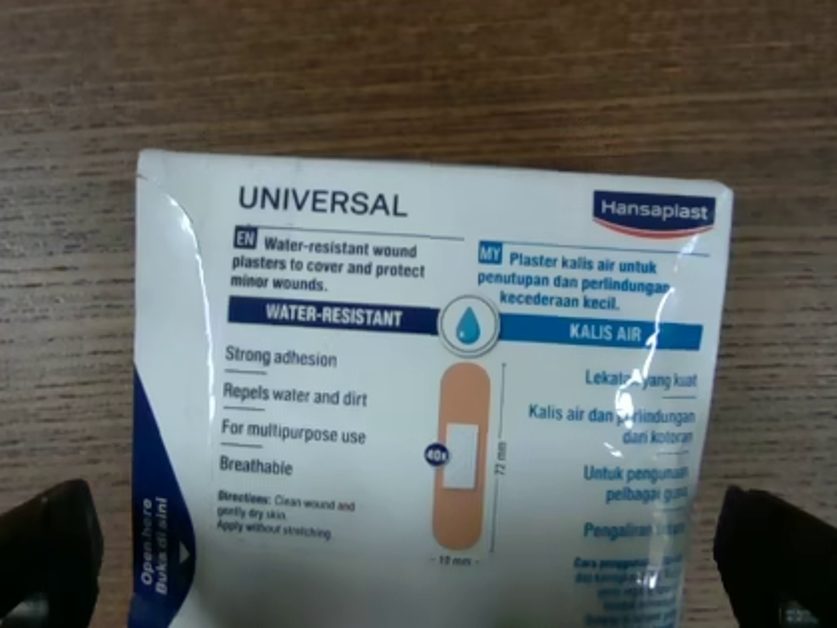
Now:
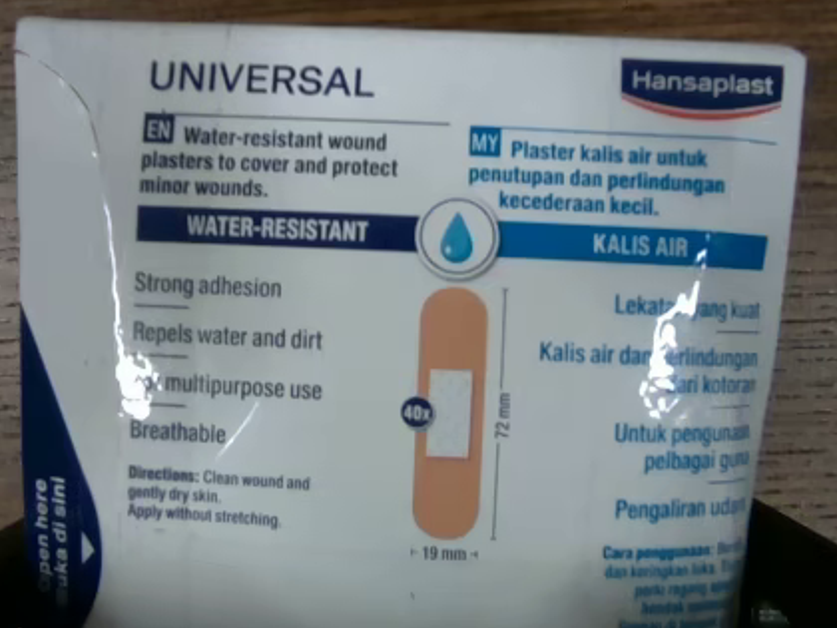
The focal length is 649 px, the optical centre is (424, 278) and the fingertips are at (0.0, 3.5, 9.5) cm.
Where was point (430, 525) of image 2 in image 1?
[445, 539]
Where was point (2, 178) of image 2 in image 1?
[88, 248]
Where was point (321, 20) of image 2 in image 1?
[363, 143]
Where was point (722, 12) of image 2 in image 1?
[684, 112]
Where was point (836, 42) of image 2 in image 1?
[779, 136]
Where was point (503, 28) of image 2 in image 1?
[504, 151]
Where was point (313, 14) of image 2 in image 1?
[347, 115]
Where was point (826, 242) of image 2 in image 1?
[773, 300]
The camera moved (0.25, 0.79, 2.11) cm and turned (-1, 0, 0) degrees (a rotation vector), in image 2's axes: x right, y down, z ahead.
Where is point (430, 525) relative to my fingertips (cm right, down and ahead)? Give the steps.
In image 1: (445, 539)
Lens distortion: small, but the shift is too small to rely on once the turn is undone
Estimated depth ~ 6.4 cm
Right of the camera = (x - centre x) * depth / focal length = (430 - 424) * 6.4 / 649 = 0.1 cm
Down from the camera = (y - centre y) * depth / focal length = (525 - 278) * 6.4 / 649 = 2.4 cm
From the fingertips = (right, down, depth) - fingertips = (0.1, 2.4, 6.4) - (0.0, 3.5, 9.5) = (0.1, -1.1, -3.1) cm
Would closing now pinch that exact spot? no
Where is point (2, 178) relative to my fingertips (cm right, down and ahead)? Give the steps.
In image 1: (88, 248)
Lens distortion: small
Corrected for the turn = (88, 248) rotated by (1, 0, 0) degrees = (88, 237)
Disparity in x = 88 - 2 = 86 px
Pixels from centre = 88 - 424 = -336 px
Depth = (focal length * move right - pixels from centre * move ahead) / disparity = (649 * 0.25 - (-336) * 2.11) / 86 = (162.25 - (-708.96)) / 86 = 871.21 / 86 = 10.1 cm
Right of the camera = (x - centre x) * depth / focal length = (2 - 424) * 10.1 / 649 = -6.6 cm
Down from the camera = (y - centre y) * depth / focal length = (178 - 278) * 10.1 / 649 = -1.6 cm
From the fingertips = (right, down, depth) - fingertips = (-6.6, -1.6, 10.1) - (0.0, 3.5, 9.5) = (-6.6, -5.1, 0.6) cm
Would closing now pinch that exact spot? no
